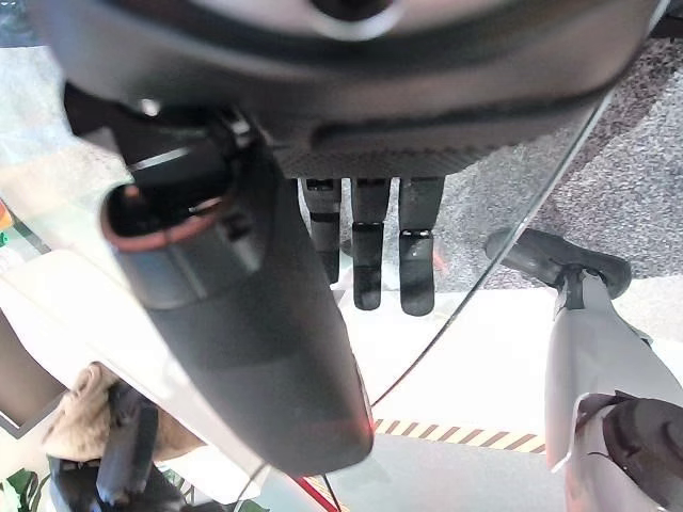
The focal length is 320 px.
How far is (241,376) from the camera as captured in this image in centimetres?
6.4

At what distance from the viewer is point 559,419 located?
0.867 feet

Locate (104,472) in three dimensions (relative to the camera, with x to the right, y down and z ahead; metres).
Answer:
(-0.187, 0.165, 0.256)

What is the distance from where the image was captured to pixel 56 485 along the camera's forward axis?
264 mm

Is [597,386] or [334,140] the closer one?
[334,140]

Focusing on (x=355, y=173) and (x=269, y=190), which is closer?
(x=269, y=190)

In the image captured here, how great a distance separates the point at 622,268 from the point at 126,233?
2.067 feet

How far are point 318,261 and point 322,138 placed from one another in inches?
1.00

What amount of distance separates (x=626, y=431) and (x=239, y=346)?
289mm

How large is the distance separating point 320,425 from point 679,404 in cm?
32.6

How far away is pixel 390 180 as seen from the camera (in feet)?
0.416

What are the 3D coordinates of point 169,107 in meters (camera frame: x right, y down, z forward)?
(-0.026, -0.024, 0.049)

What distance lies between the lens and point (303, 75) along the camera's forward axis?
4.5cm

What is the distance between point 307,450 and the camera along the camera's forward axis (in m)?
0.080

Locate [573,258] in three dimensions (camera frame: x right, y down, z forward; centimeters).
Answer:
(35.7, -1.0, 49.5)

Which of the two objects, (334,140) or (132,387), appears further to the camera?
(132,387)

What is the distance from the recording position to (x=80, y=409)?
0.277m

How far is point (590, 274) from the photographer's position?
471 mm

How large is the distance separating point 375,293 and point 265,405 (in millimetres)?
108

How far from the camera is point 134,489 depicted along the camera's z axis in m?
0.254

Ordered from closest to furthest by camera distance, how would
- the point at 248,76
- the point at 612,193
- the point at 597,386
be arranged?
the point at 248,76 < the point at 597,386 < the point at 612,193

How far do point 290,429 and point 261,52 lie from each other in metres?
0.073

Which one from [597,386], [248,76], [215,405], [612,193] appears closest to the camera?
[248,76]
